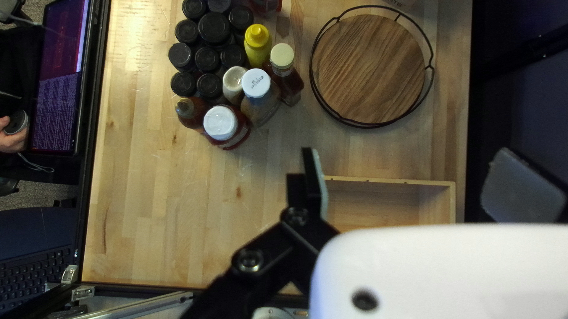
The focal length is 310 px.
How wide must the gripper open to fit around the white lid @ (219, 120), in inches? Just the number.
2.2

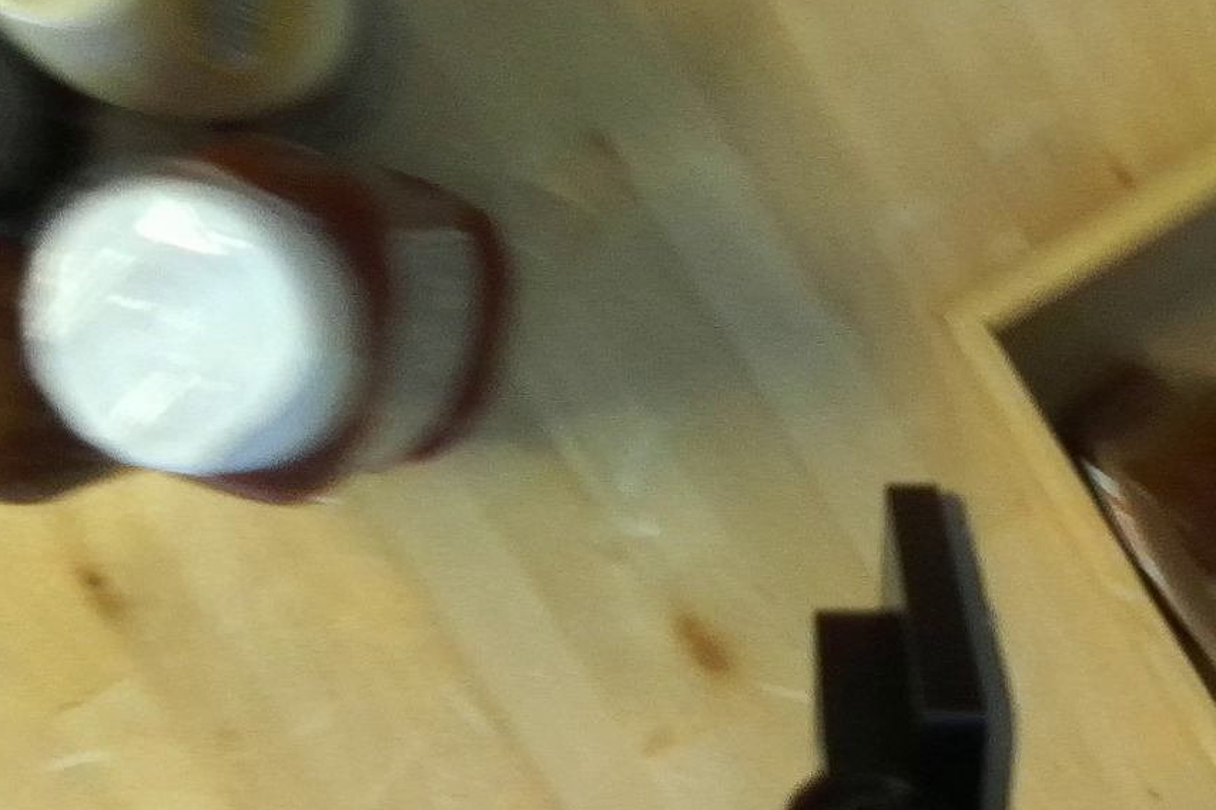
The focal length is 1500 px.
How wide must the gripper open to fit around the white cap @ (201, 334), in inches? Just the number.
2.3

